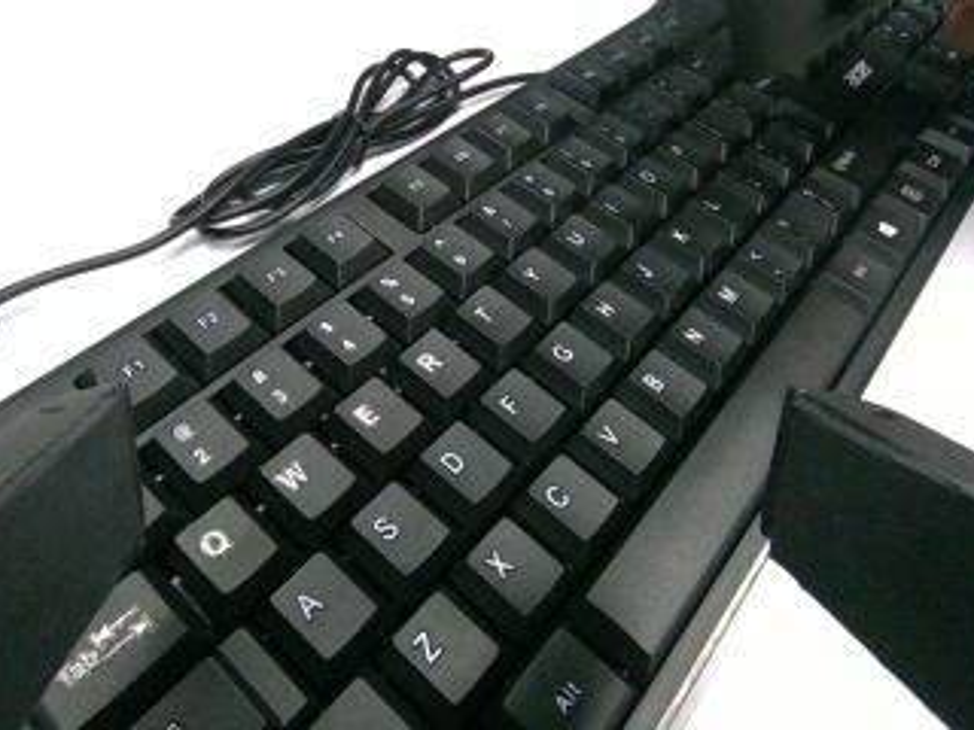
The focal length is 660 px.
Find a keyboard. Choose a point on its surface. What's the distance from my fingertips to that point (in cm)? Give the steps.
Where the fingertips would meet: pixel (449, 408), depth ≈ 11.4 cm
Keyboard: pixel (458, 390), depth ≈ 13.8 cm
Ahead = object depth - fingertip depth = 13.8 - 11.4 = 2.4 cm
Right of the fingertips ≈ 0.4 cm
Down from the fingertips ≈ -0.2 cm
Straight-line distance = √(ahead² + right² + down²) = √(2.4² + 0.4² + (-0.2)²) = 2.4 cm
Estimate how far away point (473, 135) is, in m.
0.192
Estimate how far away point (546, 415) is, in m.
0.137
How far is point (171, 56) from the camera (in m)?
0.244
